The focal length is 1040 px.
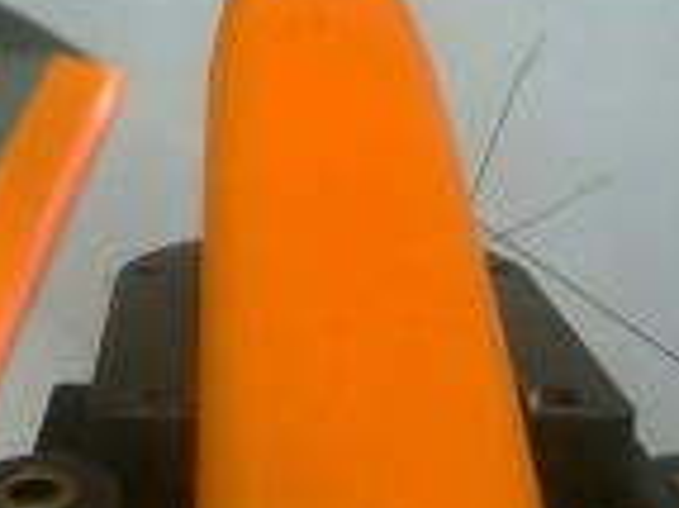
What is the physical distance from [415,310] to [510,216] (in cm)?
11.7

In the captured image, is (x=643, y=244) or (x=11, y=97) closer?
(x=643, y=244)

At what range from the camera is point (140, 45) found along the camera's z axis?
0.790 ft

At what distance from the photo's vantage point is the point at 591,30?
0.746ft

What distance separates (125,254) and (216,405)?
12.7 cm

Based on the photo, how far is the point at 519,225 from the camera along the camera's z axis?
0.195m

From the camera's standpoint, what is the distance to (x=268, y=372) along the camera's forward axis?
0.078 meters

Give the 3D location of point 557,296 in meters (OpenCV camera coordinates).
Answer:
(0.037, 0.007, 0.183)

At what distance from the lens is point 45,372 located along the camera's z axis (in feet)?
0.599

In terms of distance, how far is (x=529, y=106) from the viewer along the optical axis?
214 millimetres

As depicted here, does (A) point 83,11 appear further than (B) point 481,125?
Yes

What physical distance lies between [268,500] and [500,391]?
0.020 m

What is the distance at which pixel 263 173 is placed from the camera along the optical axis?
91mm

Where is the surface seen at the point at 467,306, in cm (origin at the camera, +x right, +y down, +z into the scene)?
(1.0, 0.4, 8.3)

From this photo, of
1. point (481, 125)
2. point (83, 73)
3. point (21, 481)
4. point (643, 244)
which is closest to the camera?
point (21, 481)

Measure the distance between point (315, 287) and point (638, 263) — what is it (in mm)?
116

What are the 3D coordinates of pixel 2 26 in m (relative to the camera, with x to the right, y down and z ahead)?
(-0.080, -0.054, 0.239)

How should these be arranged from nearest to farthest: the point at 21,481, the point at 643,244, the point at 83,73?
the point at 21,481
the point at 643,244
the point at 83,73

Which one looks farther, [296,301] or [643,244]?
[643,244]

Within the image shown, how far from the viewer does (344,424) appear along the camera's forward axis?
2.94 inches

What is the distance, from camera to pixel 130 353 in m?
0.085

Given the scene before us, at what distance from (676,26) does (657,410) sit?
0.095 metres

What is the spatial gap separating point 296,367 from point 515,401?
17 mm
